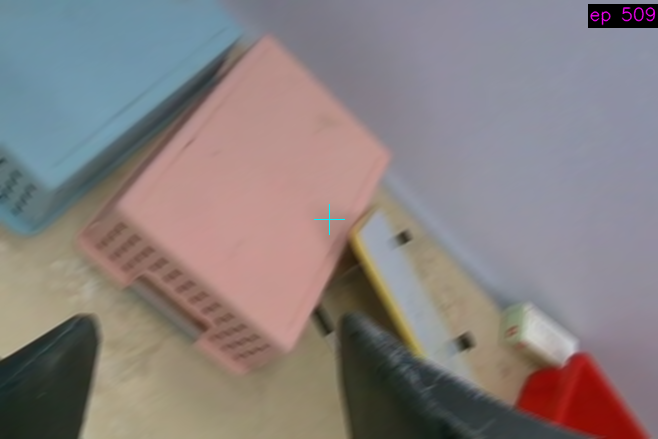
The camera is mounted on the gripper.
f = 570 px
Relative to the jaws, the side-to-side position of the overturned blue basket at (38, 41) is 15.5 cm left.
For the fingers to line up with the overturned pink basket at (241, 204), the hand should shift 0.4 cm right.
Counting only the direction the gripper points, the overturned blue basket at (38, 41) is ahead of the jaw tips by 32.8 cm.
